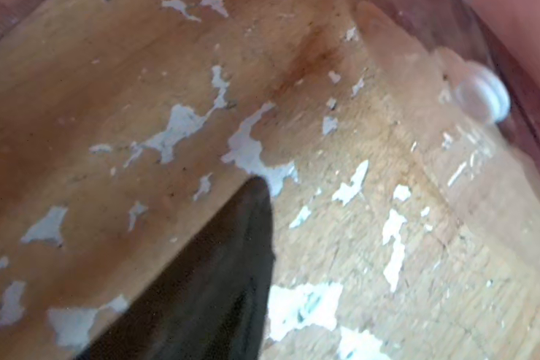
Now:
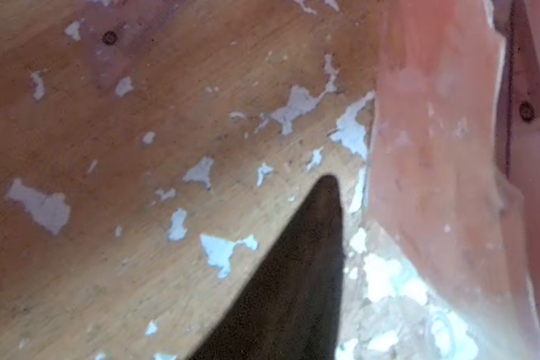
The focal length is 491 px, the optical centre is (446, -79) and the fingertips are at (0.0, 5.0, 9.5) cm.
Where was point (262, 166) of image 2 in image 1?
[134, 206]
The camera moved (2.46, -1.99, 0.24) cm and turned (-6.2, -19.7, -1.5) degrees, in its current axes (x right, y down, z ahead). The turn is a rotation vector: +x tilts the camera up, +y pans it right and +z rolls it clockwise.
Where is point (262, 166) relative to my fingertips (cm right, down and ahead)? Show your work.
In image 1: (134, 206)
Lens distortion: small
Without the rotation = (134, 206) rotated by (6.2, 19.7, 1.5) degrees = (339, 102)
Parallax in x = 339 - 262 = 77 px
Pixels from centre = 339 - 446 = -107 px
Depth = (focal length * move right - pixels from centre * move ahead) / parallax = (491 * 2.46 - (-107) * 0.24) / 77 = (1207.86 - (-25.68)) / 77 = 1233.54 / 77 = 16.0 cm
Right of the camera: about -6.1 cm
Down from the camera: about 7.5 cm
From the fingertips = (right, down, depth) - fingertips = (-6.1, 7.5, 16.0) - (0.0, 5.0, 9.5) = (-6.1, 2.5, 6.5) cm
Is that point where the fingertips would close? no
